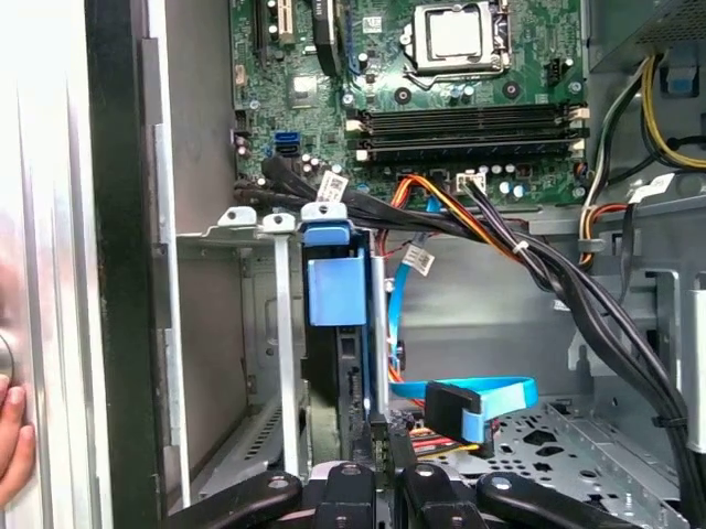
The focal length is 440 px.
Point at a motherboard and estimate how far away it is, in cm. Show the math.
Location: (376, 93)
Edge pixels: (234, 103), (584, 103)
Size in the image = 584 - 234 = 350 px
Physical size: about 24.2 cm
Depth = focal length * physical size / size in the image = 440 * 24.2 / 350 = 30.4 cm
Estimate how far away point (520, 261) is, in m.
0.249
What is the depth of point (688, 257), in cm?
20.5
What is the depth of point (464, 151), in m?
0.284
